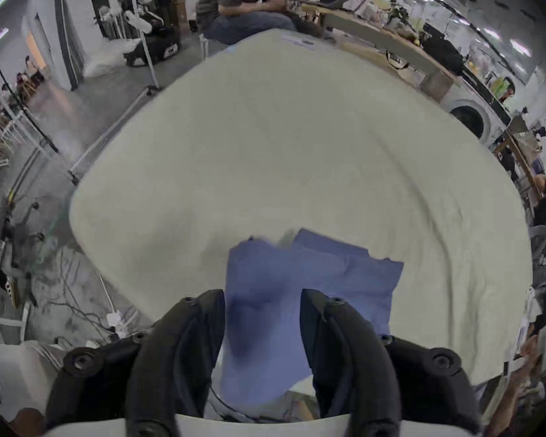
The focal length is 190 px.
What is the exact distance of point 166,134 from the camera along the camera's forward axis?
29.5 cm

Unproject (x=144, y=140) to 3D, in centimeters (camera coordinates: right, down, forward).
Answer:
(-24.6, -14.9, 28.6)

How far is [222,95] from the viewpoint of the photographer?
346 mm

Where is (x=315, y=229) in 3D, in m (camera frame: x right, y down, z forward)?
(0.061, 0.016, 0.268)

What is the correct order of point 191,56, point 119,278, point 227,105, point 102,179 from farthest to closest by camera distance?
1. point 191,56
2. point 227,105
3. point 102,179
4. point 119,278

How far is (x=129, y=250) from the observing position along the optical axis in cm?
22.6

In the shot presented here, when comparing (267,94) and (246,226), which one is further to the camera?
(267,94)

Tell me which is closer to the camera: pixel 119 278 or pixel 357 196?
pixel 119 278

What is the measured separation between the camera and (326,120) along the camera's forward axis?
349 mm

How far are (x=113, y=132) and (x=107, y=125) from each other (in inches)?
7.09

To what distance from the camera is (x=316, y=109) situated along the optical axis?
0.359m

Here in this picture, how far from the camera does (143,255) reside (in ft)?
0.748

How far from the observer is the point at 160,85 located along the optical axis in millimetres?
1353

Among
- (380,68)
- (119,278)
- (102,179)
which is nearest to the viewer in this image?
(119,278)

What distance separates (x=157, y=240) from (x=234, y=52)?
0.598 meters

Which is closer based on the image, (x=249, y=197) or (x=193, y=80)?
(x=249, y=197)

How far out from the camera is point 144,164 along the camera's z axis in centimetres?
27.1

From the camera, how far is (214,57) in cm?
41.5

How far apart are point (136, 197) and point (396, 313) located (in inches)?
17.95

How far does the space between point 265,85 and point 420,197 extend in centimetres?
42.6

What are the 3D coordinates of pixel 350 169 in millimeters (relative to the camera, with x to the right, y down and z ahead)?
(138, -85, 312)

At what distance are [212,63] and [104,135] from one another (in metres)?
1.603

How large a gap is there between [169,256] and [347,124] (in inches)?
16.31
